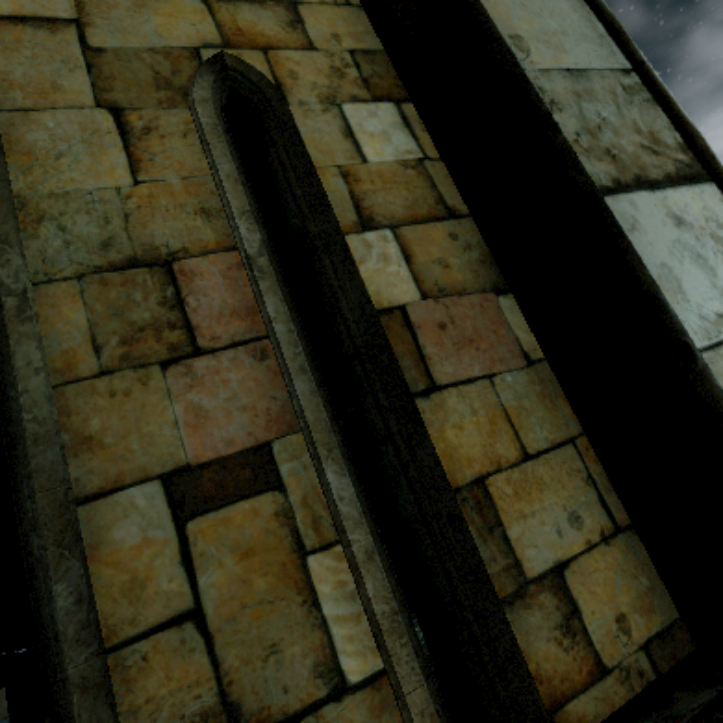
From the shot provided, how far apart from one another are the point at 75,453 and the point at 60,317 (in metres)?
0.39

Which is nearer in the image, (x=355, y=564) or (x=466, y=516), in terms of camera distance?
(x=355, y=564)

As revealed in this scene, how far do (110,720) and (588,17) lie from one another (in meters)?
2.81

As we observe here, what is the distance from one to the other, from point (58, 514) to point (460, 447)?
3.76ft

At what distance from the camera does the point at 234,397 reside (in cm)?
175

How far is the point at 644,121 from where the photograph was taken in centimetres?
213

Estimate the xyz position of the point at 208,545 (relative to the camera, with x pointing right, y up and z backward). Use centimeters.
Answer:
(-39, -46, -159)

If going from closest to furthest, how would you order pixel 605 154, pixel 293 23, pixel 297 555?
pixel 297 555 < pixel 605 154 < pixel 293 23

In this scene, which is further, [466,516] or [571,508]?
[571,508]

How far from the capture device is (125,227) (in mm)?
1832

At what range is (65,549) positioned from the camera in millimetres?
1448

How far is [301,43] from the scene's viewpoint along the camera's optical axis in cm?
243

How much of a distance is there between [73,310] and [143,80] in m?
0.96

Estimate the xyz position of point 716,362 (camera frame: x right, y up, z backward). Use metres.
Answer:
(1.04, 0.01, -1.73)

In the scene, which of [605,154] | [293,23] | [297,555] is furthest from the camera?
[293,23]

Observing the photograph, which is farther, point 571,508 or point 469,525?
point 571,508

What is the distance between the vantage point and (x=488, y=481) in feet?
6.37

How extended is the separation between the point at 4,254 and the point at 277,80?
1247 mm

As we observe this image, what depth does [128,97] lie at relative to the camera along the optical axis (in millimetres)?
2016

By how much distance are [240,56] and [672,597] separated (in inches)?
98.4

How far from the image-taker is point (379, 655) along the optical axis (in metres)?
1.64

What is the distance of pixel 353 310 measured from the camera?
1.99m

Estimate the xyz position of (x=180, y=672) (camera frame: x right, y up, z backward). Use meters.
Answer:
(-0.42, -0.70, -1.48)
